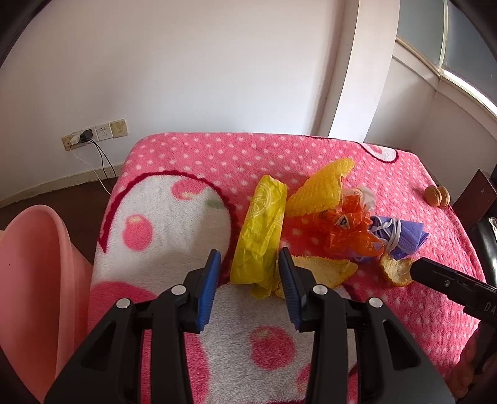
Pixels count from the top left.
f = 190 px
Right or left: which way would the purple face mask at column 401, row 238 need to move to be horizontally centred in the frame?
Left.

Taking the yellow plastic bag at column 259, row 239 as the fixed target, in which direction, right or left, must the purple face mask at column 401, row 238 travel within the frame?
Left.

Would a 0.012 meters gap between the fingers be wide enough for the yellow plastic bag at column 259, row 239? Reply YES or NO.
NO.

